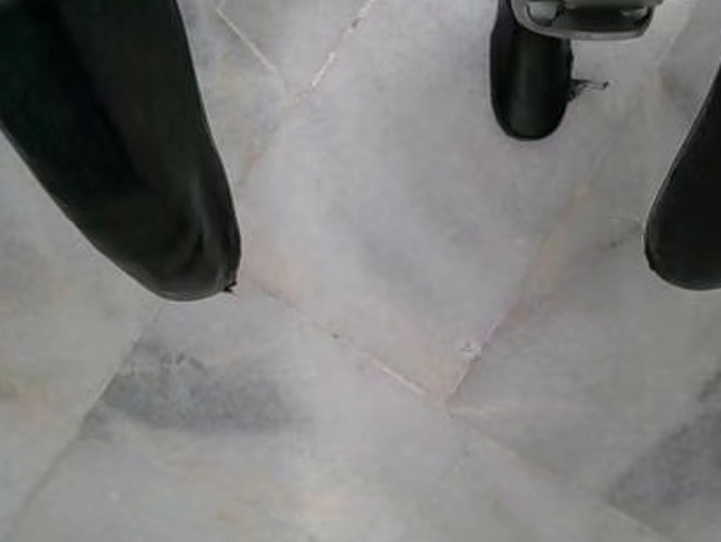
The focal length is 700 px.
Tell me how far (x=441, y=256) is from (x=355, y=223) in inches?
3.34

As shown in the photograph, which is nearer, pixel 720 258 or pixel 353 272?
pixel 720 258

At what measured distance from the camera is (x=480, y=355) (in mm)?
655

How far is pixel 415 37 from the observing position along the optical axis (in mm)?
634

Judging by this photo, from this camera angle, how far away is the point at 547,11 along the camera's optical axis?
35.2 cm

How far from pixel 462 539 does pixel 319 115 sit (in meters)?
0.421

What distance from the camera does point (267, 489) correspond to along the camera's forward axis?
2.250 ft

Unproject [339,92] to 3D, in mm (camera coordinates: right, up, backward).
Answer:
(-18, 160, -646)

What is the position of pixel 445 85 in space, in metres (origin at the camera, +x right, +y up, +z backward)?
(0.076, 0.165, -0.633)

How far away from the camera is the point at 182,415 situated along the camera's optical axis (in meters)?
0.695

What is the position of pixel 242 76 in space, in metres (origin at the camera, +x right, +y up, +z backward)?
(-0.105, 0.174, -0.658)

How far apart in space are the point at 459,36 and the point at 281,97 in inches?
6.65

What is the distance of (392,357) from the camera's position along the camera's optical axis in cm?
66.7

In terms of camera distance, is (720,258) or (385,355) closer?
(720,258)

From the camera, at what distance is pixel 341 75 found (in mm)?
645

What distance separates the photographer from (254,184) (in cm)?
66.3

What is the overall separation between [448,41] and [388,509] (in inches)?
17.27

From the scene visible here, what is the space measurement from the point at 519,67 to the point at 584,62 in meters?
0.087

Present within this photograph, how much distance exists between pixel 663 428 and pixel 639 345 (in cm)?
8.4

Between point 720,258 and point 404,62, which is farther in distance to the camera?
point 404,62

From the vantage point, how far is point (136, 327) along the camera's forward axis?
2.263 ft
